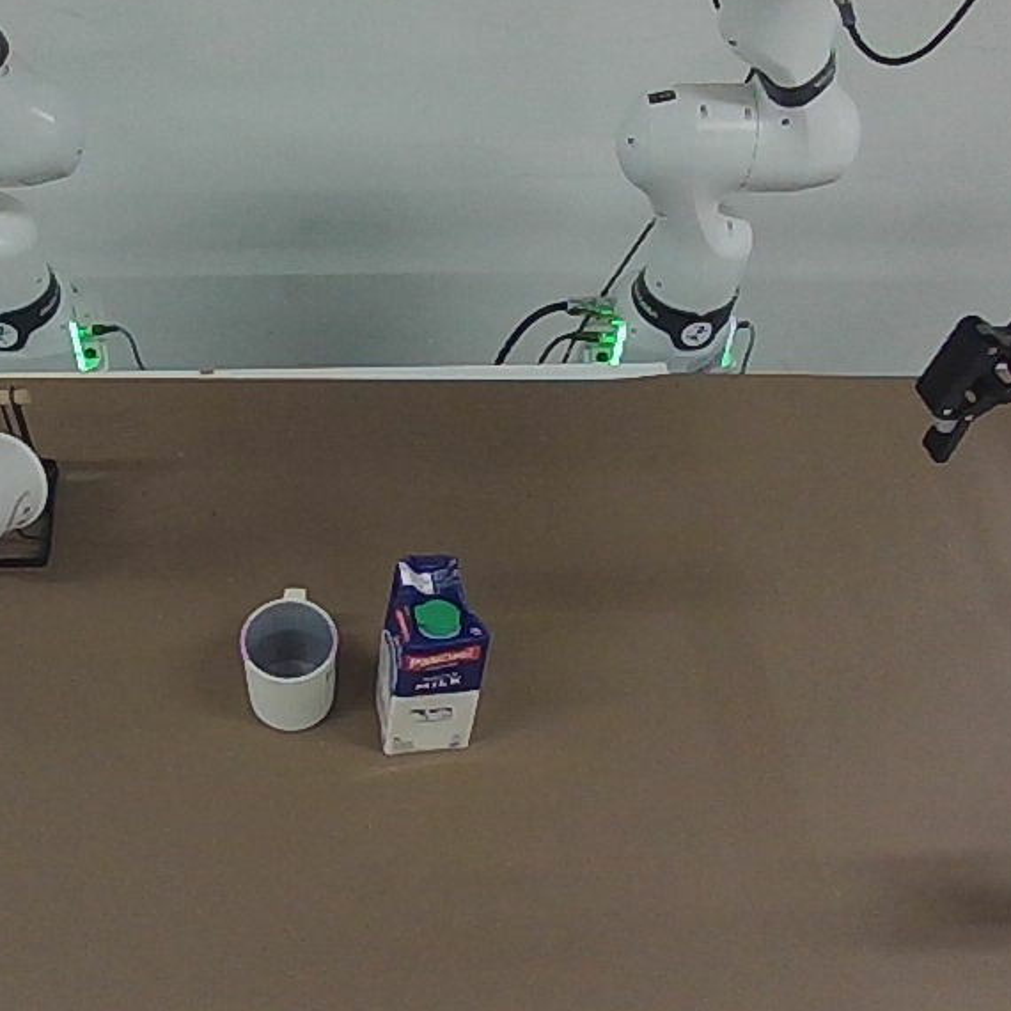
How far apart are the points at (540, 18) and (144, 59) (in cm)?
56.9
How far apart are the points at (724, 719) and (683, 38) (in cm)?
110.7
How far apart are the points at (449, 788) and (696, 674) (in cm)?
26.6
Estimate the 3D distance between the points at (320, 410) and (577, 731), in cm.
46.5
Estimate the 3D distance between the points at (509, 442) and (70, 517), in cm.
47.7
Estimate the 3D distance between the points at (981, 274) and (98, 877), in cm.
188.3
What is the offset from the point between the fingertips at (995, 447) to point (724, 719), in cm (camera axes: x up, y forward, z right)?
-21.3, 26.9, -8.9
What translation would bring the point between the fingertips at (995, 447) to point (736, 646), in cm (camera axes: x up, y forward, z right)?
-14.9, 31.7, -6.1
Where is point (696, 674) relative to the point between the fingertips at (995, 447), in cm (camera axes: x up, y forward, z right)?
-17.5, 29.9, -10.6
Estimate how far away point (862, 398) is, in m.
1.24
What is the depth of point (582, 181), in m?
1.77
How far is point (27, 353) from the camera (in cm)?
131.5
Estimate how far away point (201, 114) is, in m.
1.63
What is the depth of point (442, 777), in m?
0.96
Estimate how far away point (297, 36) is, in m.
1.55
